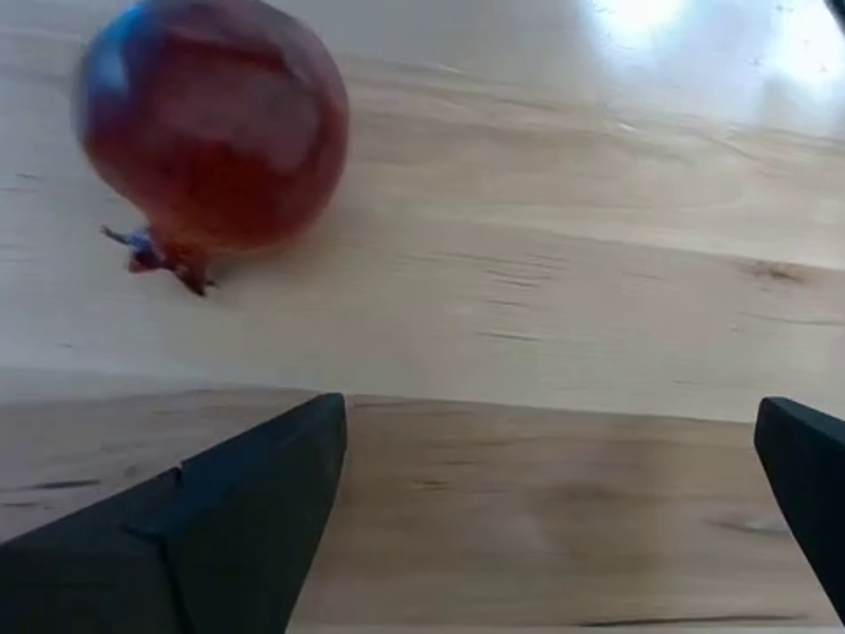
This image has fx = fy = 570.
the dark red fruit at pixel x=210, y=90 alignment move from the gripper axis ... 6 cm to the left / 6 cm up
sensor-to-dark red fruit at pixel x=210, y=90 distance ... 10 cm
